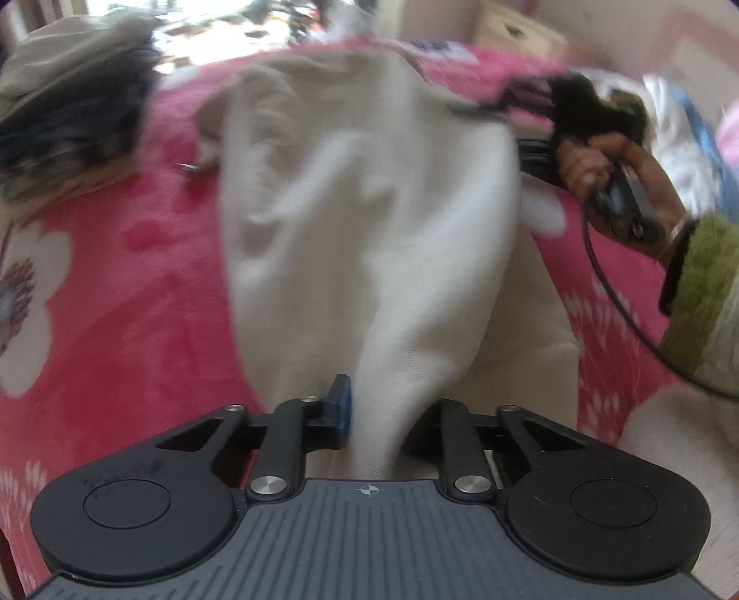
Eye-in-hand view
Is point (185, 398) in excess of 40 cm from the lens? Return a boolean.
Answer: false
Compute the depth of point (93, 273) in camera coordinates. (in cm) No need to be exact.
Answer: 24 cm
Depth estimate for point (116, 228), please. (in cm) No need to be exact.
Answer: 27 cm
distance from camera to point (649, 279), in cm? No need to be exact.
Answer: 32 cm
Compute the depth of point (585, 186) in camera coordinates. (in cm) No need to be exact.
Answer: 22 cm
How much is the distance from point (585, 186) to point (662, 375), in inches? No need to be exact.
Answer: 9 in
